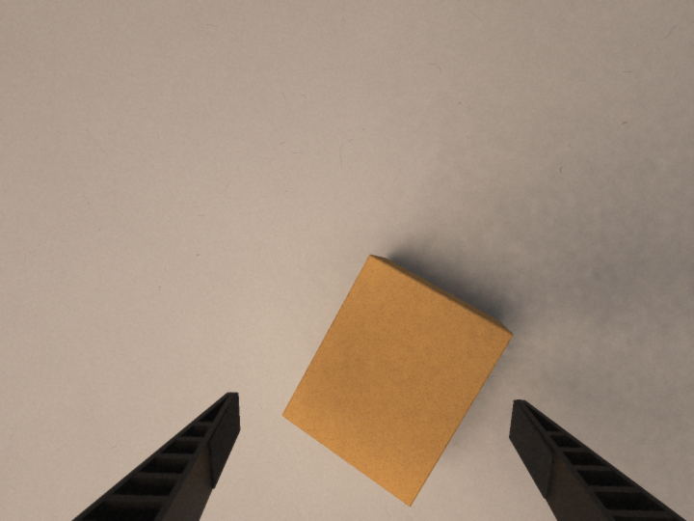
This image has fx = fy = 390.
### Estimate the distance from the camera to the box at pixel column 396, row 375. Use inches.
Approx. 7.9 inches

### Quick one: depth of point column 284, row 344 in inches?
Approx. 10.9 inches

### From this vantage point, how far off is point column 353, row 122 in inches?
Approx. 10.6 inches

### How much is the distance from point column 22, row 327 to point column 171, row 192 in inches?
Approx. 7.2 inches

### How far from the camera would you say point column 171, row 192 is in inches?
Approx. 11.9 inches

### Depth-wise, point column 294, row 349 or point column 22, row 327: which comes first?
Point column 294, row 349

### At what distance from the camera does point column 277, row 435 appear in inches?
Approx. 10.8 inches

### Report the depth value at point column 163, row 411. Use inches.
Approx. 11.8 inches

